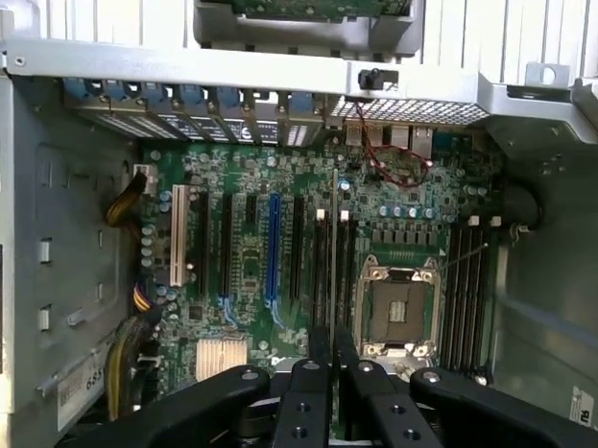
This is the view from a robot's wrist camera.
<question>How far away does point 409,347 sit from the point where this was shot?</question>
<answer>35.1cm.</answer>
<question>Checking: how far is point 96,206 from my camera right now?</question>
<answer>26.7cm.</answer>
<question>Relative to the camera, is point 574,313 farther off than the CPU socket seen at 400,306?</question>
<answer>No.</answer>
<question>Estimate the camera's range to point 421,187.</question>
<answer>34.5cm.</answer>
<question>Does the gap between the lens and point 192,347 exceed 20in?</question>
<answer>No.</answer>
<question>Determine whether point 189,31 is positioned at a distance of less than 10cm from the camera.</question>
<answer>No.</answer>
